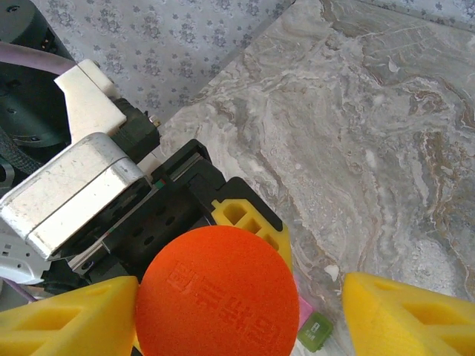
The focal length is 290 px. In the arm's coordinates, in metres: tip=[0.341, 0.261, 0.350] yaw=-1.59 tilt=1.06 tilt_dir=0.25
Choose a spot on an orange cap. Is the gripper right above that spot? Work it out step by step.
Orange cap: at (218, 294)
Spot straight below the gripper: (241, 288)
Gap right in the image: about -0.003 m
Gap up in the image: about -0.004 m
Image right, in the arm's axes = (cos(yaw), sin(yaw)) = (cos(-1.59), sin(-1.59)) = (-0.019, -1.000)
Image up, in the arm's axes = (-sin(yaw), cos(yaw)) = (1.000, -0.019)
Move = gap right * image right + gap up * image up = -0.003 * (-0.019, -1.000) + (-0.004) * (1.000, -0.019) = (-0.004, 0.003) m
Target = tip + move = (0.341, 0.261) + (-0.004, 0.003) = (0.337, 0.264) m
Length of the move = sqrt((-0.004)^2 + 0.003^2) = 0.005 m
Lined up (within 0.02 m)? 0.005 < 0.02, so yes
